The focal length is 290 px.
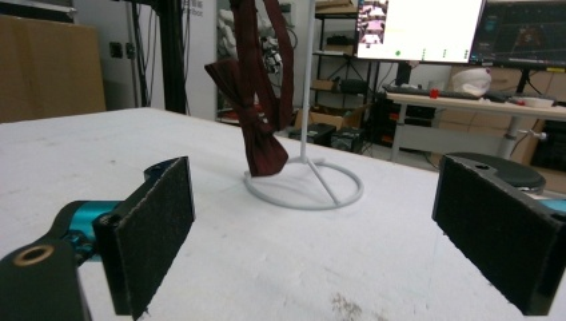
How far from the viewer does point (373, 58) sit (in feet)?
5.451

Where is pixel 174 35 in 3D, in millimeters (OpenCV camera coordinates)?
(-521, -602, 1384)

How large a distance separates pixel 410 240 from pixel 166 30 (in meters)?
1.493

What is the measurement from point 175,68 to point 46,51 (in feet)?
2.888

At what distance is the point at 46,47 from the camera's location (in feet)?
5.457

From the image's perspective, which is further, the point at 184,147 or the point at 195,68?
the point at 195,68

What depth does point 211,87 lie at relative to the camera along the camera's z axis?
110.90 inches

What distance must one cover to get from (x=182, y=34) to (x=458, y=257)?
1520 mm

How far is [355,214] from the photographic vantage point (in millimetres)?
277

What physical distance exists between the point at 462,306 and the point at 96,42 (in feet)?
7.536

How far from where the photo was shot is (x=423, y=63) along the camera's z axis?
1575 mm

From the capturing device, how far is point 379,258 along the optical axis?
8.50 inches

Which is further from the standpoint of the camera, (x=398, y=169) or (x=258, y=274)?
(x=398, y=169)

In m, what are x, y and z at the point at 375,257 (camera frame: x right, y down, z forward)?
(0.070, 0.073, 0.218)

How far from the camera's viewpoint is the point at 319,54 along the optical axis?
10.511 ft

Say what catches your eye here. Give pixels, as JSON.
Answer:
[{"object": "bow tie", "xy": [256, 114]}, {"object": "ring", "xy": [303, 187]}]

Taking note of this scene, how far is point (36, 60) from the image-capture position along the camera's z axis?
164.6cm

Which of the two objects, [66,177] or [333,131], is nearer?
[66,177]
